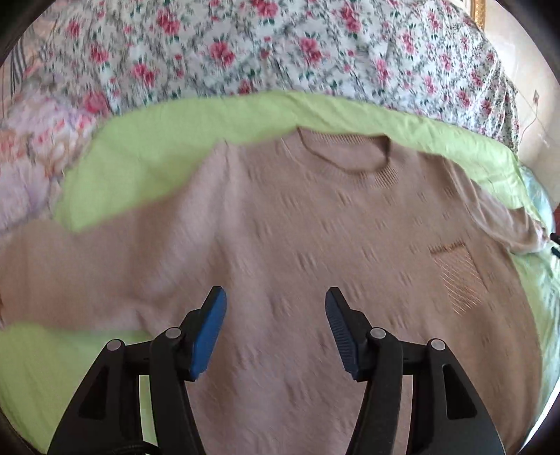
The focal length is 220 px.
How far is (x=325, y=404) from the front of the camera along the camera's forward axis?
12.1cm

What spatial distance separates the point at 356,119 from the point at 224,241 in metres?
0.29

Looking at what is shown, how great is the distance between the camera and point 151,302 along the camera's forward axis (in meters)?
0.16

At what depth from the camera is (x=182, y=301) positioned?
164 mm

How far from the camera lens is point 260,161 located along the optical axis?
24.3cm

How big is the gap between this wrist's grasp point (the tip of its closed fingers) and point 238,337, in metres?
0.06

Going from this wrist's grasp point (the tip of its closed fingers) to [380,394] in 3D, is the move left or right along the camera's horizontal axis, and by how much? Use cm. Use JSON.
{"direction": "right", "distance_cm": 3.0}

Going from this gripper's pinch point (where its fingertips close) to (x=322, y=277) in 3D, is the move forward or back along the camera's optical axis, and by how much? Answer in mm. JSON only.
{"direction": "forward", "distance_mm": 50}

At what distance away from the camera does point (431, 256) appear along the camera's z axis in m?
0.22

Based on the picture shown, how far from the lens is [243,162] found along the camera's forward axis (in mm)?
241

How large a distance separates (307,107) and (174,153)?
21.6cm

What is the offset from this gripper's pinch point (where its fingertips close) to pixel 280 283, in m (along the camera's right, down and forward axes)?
(0.004, 0.006, 0.045)

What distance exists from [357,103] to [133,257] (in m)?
0.42

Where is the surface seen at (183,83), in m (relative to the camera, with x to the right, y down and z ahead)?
(-0.158, -0.257, 0.275)

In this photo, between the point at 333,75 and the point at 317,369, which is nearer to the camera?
the point at 317,369

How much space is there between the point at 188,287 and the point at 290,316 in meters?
0.09

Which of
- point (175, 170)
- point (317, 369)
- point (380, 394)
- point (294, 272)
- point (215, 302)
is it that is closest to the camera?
point (380, 394)

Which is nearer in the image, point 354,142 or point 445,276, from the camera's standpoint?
point 445,276

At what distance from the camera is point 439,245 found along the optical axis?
0.746 ft

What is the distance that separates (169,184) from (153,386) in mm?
234

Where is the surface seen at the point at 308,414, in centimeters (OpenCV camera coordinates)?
(2.3, 13.2, 11.6)

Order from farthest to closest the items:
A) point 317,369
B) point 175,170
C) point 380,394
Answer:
point 175,170, point 317,369, point 380,394

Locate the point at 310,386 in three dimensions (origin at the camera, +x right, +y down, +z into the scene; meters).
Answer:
(0.025, 0.112, 0.129)

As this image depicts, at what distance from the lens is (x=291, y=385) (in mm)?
130

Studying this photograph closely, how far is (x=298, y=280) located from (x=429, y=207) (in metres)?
0.23

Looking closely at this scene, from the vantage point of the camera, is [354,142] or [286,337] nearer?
[286,337]

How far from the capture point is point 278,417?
0.12m
